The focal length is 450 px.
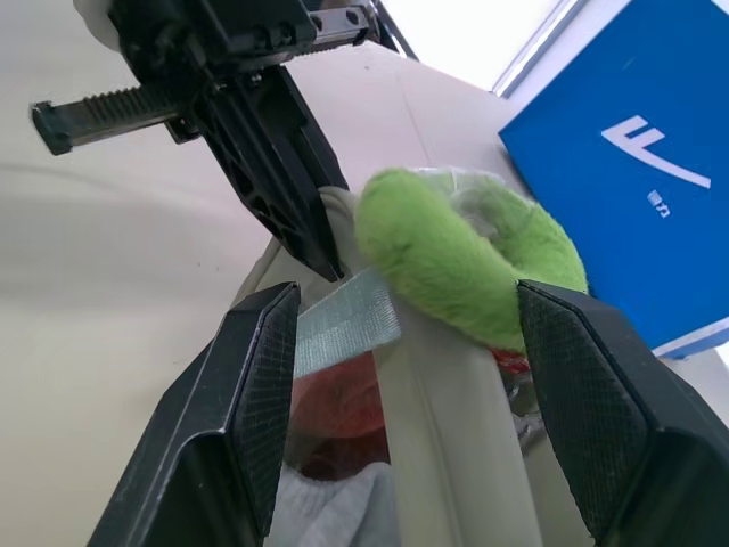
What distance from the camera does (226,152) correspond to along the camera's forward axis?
148mm

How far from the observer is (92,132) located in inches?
5.00

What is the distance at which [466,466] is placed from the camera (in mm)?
100

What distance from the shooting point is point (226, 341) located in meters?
0.07

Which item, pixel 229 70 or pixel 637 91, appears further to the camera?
pixel 637 91

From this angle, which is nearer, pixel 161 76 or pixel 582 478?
pixel 582 478

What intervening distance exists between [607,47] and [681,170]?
0.531 feet

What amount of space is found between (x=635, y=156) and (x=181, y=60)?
1.466ft

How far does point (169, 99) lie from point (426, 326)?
0.346 feet

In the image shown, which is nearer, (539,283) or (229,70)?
(539,283)

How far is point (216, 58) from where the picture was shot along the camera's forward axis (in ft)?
0.41

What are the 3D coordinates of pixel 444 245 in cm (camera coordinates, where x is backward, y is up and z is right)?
(-9.9, 0.6, 1.9)

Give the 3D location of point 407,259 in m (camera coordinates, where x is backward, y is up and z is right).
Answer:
(-0.100, 0.003, 0.011)

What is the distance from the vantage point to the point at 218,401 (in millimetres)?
61

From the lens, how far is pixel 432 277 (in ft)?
0.33

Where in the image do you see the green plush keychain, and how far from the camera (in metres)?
(456, 256), 0.100 metres

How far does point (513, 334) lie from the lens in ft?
0.34
